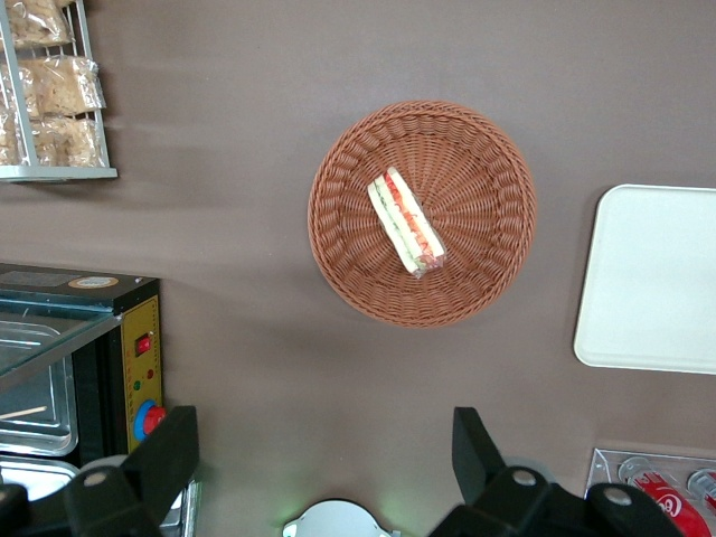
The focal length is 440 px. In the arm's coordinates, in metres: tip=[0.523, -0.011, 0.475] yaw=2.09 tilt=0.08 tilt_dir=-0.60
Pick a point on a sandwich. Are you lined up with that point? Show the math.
Sandwich: at (405, 222)
Going straight down, the gripper lands at: (375, 244)
Error right in the image: about 0.040 m
Error up in the image: about 0.040 m
Image right, in the arm's axes = (cos(yaw), sin(yaw)) = (cos(2.09), sin(2.09)) = (-0.496, 0.868)
Image up, in the arm's axes = (-sin(yaw), cos(yaw)) = (-0.868, -0.496)
Move = error right * image right + error up * image up = 0.040 * (-0.496, 0.868) + 0.040 * (-0.868, -0.496) = (-0.055, 0.015) m
Target = tip + move = (0.523, -0.011) + (-0.055, 0.015) = (0.468, 0.004) m
Length of the move = sqrt((-0.055)^2 + 0.015^2) = 0.057 m
Lined up (within 0.02 m)? 0.057 >= 0.02, so no
